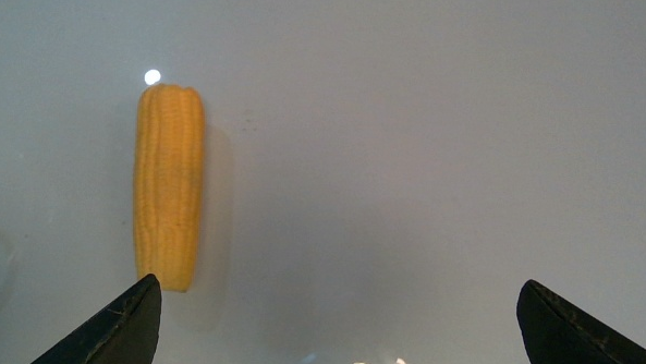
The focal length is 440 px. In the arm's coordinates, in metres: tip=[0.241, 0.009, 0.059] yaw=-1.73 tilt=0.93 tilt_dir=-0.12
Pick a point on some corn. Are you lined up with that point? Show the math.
Corn: at (169, 185)
Going straight down, the gripper lands at: (327, 353)
Offset right in the image ≈ -0.109 m
Offset up in the image ≈ 0.106 m
Image right, in the arm's axes = (cos(yaw), sin(yaw)) = (cos(-1.73), sin(-1.73)) = (-0.159, -0.987)
Image up, in the arm's axes = (-sin(yaw), cos(yaw)) = (0.987, -0.159)
Move = offset right × image right + offset up × image up = -0.109 × (-0.159, -0.987) + 0.106 × (0.987, -0.159) = (0.122, 0.091) m
New position = tip + move = (0.241, 0.009) + (0.122, 0.091) = (0.363, 0.100) m
Distance to move = √(0.122² + 0.091²) = 0.152 m
Lined up (within 0.02 m)? 0.152 ≥ 0.02, so no
